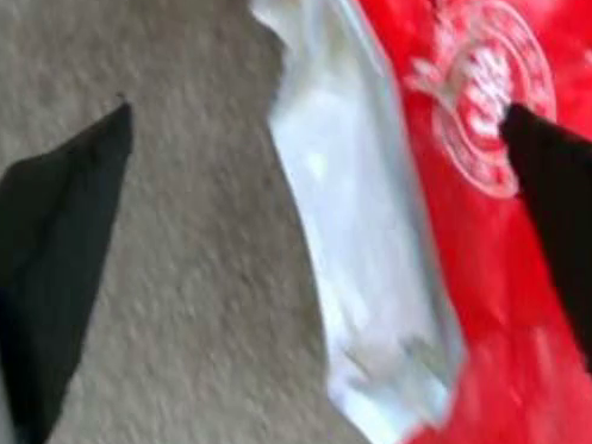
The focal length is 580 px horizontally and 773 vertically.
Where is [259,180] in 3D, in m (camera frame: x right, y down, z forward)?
(-0.013, -0.011, 0.196)

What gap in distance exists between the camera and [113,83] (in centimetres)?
19.8

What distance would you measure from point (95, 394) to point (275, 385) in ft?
0.196

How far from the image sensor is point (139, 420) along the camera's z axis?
194 mm

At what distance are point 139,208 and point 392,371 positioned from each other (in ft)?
0.306

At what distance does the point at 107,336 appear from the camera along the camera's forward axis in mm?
195

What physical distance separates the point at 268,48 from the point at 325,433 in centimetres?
9.9

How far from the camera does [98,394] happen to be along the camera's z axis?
0.638 feet

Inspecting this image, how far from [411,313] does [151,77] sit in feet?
0.347

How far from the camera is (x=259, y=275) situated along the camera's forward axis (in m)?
0.196

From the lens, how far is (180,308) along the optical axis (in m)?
0.195

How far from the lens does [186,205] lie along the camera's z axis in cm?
19.6

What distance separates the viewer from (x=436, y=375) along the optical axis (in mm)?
162

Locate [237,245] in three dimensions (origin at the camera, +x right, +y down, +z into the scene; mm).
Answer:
(-20, 6, 196)
